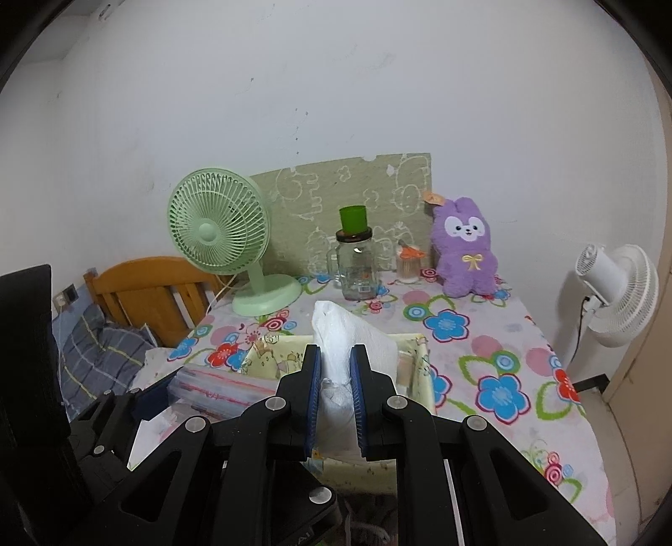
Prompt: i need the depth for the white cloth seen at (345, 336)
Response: 0.131 m.

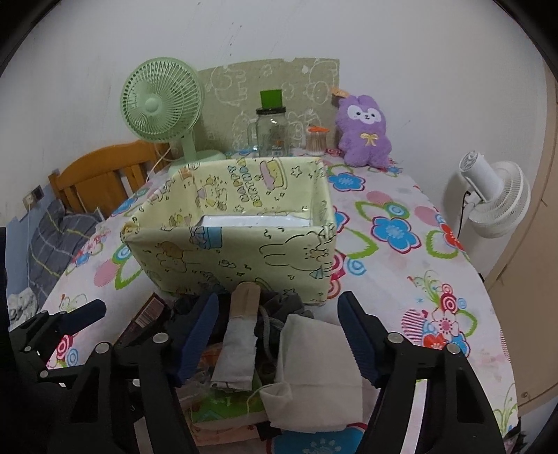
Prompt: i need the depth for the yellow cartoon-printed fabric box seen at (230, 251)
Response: 0.165 m.

